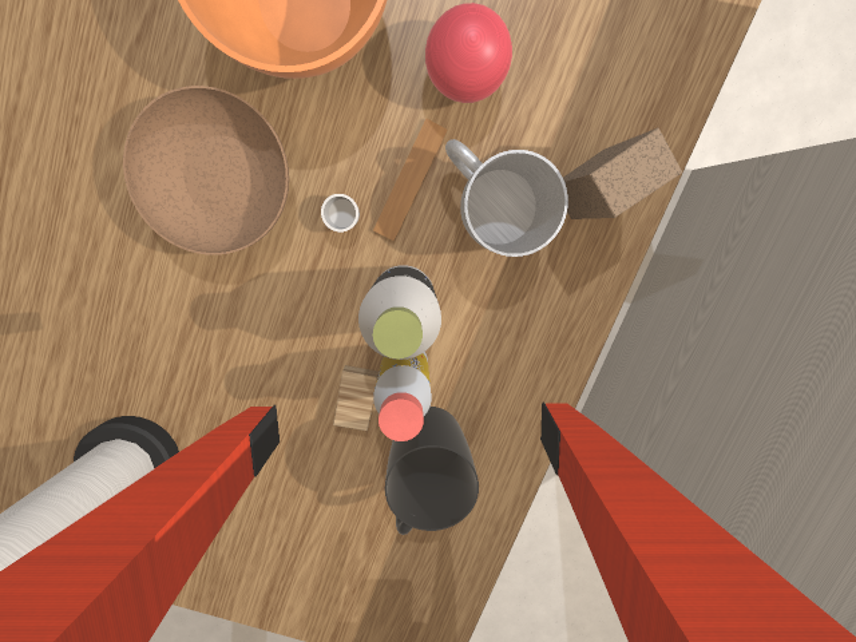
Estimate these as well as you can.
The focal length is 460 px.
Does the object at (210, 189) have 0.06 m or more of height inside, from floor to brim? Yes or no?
no
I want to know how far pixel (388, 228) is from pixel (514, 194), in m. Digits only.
0.11
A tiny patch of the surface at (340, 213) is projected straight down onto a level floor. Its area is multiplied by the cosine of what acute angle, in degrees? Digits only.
0
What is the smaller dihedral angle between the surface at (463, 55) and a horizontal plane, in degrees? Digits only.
22
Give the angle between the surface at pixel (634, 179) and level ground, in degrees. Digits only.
0
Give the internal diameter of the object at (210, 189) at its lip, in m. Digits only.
0.12
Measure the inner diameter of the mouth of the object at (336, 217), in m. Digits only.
0.03
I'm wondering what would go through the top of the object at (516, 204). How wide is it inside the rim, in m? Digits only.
0.07
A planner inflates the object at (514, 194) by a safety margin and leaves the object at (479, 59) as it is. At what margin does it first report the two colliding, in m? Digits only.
0.03
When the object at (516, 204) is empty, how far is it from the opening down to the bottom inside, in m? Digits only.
0.07
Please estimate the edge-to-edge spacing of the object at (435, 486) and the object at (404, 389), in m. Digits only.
0.02
